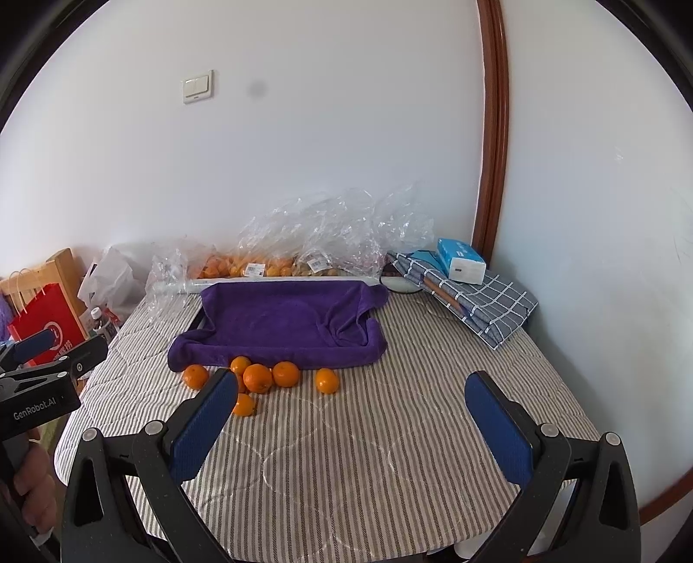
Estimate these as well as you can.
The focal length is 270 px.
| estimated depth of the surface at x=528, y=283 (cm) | 57 |
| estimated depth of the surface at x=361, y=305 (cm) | 49 |
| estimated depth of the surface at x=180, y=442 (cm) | 6 |
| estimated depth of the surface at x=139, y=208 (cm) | 58 |
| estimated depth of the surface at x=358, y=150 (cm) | 60 |
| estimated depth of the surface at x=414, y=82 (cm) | 52 |
